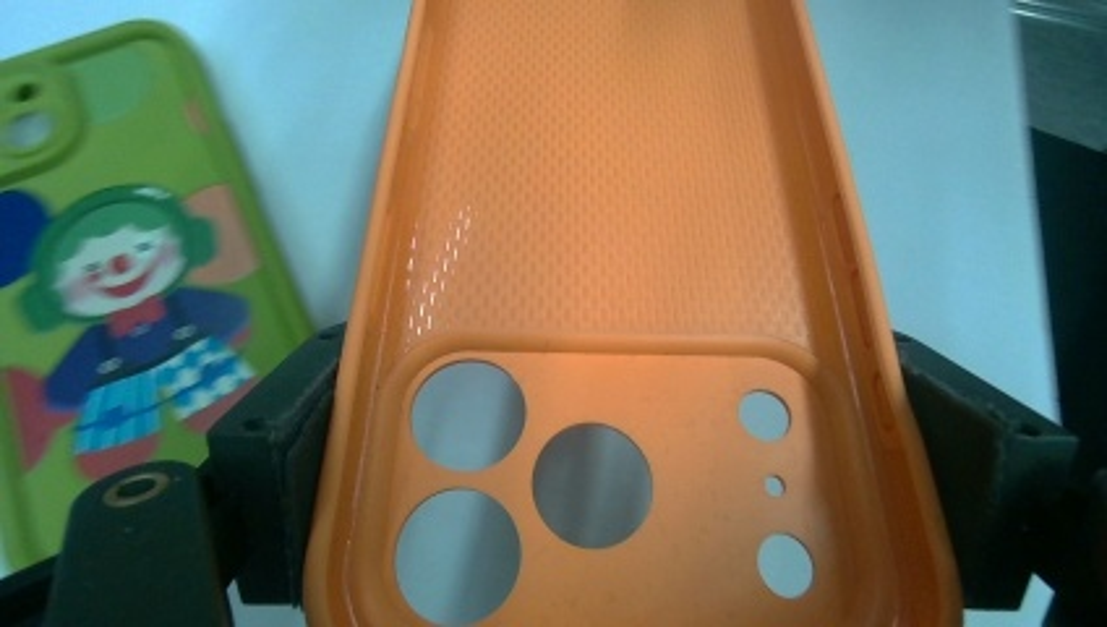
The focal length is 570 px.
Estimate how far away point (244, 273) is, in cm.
14.6
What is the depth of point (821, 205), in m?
0.090
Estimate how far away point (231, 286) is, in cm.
14.5
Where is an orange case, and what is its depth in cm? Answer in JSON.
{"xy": [601, 236], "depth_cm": 8.9}
